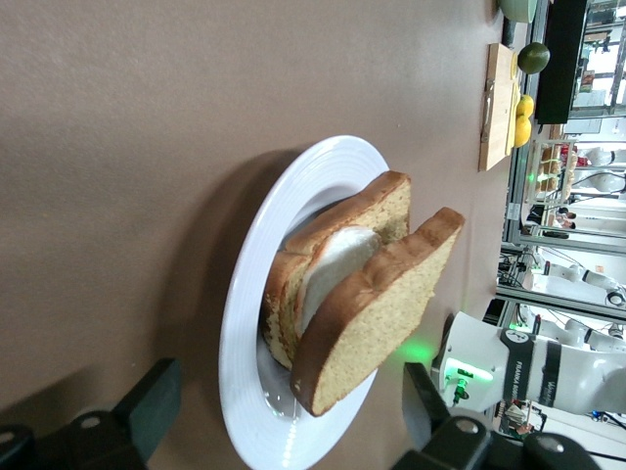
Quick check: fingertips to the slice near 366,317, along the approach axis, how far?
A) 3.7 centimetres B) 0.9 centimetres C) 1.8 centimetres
A) 3.7 centimetres
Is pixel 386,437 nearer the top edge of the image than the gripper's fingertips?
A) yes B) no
B) no
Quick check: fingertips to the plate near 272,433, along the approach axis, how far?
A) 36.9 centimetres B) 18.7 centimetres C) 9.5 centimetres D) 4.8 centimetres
D) 4.8 centimetres
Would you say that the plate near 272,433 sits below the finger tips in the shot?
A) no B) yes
B) yes
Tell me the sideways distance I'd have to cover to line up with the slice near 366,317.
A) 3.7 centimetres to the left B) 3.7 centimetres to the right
B) 3.7 centimetres to the right
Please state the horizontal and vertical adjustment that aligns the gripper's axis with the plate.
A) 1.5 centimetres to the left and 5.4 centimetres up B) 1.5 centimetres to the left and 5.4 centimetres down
B) 1.5 centimetres to the left and 5.4 centimetres down
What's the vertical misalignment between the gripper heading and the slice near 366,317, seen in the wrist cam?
1.8 centimetres up
